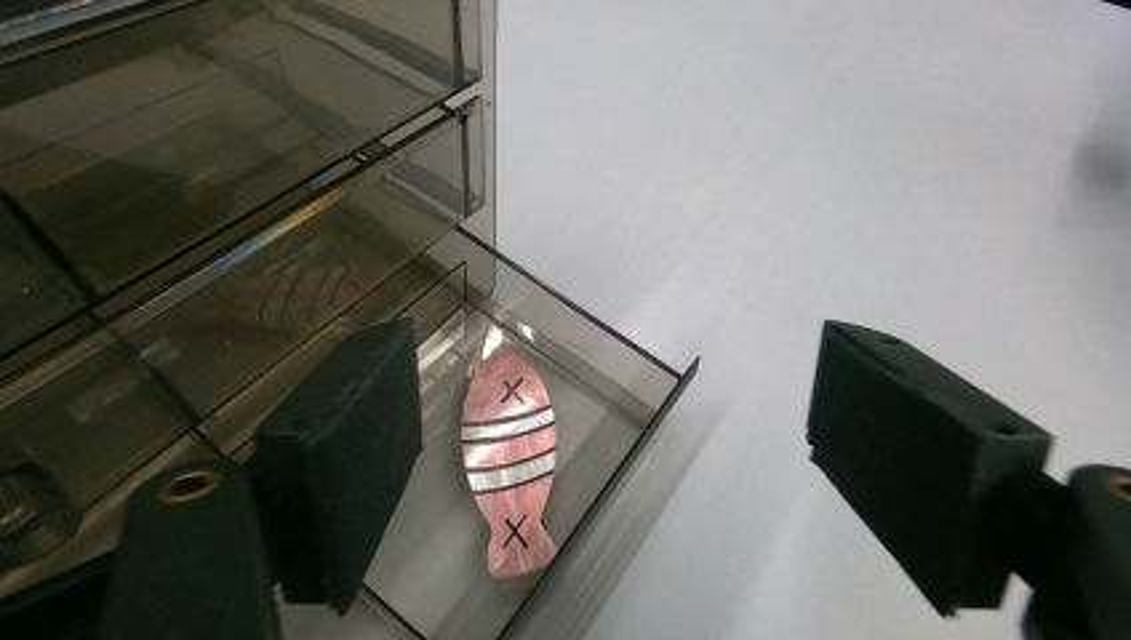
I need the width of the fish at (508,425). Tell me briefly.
The estimated width of the fish at (508,425) is 0.021 metres.
